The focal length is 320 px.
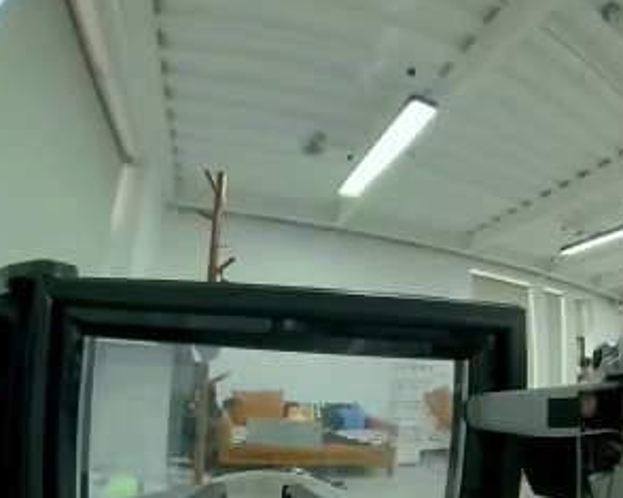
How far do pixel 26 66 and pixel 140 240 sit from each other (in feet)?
5.245

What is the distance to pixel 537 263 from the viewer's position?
4.720m

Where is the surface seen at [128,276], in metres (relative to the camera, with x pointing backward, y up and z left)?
(-2.135, -0.160, 1.350)

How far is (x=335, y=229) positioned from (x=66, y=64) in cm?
322.8

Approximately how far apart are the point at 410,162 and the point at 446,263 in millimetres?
1977

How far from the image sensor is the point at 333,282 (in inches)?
149.87

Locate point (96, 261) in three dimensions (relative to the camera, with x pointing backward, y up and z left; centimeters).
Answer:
(-193.7, -3.0, 148.3)

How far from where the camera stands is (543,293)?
5023 millimetres

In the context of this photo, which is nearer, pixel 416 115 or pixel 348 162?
pixel 416 115

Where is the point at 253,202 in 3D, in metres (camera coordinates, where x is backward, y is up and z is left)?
(-3.685, 0.546, 0.653)

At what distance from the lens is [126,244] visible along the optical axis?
2206mm

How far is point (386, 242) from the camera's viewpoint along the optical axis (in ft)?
13.904

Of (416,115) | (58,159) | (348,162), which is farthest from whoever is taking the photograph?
(348,162)

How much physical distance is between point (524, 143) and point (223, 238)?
10.129 feet

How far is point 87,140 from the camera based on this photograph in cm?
166.4

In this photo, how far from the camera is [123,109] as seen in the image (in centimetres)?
194.2

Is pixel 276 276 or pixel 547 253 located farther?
pixel 547 253

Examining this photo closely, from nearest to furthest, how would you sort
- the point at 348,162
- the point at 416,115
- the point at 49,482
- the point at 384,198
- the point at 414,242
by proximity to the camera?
the point at 49,482, the point at 416,115, the point at 348,162, the point at 384,198, the point at 414,242

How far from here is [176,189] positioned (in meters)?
3.409

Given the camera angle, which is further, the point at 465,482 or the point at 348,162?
the point at 348,162

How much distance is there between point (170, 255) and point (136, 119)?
1627mm

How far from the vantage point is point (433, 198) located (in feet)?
11.888

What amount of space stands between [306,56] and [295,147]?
0.964m
